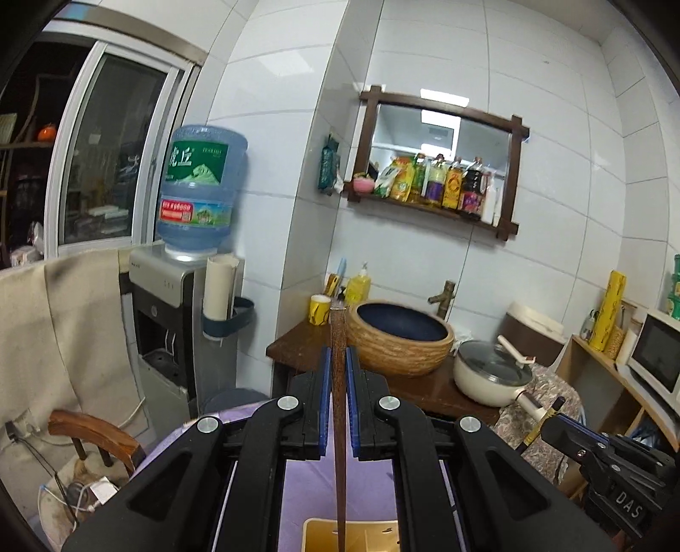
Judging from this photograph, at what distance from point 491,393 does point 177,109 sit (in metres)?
1.439

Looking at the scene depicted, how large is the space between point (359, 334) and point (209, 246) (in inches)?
21.44

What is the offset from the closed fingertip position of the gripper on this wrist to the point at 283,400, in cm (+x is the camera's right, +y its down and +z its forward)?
(-1.9, 0.4, -5.1)

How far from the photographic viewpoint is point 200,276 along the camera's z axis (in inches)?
25.92

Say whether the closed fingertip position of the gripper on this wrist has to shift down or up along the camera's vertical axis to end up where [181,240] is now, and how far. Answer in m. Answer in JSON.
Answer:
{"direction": "up", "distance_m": 0.170}

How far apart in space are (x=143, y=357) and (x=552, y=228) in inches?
70.36

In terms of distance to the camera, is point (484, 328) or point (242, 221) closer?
point (242, 221)

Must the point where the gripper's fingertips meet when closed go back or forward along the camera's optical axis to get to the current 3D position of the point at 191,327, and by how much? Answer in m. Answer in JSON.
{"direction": "forward", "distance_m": 0.545}

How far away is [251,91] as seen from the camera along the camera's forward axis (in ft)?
2.418

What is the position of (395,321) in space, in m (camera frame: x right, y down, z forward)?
(0.227, 0.146, 1.034)

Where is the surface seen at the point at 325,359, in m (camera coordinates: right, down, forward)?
(-0.006, 0.032, 0.111)

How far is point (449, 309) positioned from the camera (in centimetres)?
107.7

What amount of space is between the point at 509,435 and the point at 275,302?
3.006ft

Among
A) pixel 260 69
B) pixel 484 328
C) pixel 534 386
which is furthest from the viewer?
pixel 484 328

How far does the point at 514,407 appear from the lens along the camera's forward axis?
630mm

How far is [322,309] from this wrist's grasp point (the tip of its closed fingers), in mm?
943

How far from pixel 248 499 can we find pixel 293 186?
815mm

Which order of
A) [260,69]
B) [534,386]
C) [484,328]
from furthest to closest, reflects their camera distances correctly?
[484,328] > [260,69] > [534,386]

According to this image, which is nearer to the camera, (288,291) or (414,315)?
(288,291)

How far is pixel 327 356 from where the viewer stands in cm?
11.4

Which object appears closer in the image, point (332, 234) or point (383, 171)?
point (383, 171)

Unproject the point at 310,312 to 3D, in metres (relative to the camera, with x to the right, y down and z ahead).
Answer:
(-0.122, 0.111, 1.080)

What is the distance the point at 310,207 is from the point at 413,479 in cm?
89.8

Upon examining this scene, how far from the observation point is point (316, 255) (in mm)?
1048

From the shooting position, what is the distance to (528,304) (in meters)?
0.956

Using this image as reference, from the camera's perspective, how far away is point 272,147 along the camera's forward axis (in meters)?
0.756

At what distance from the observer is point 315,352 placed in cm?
86.3
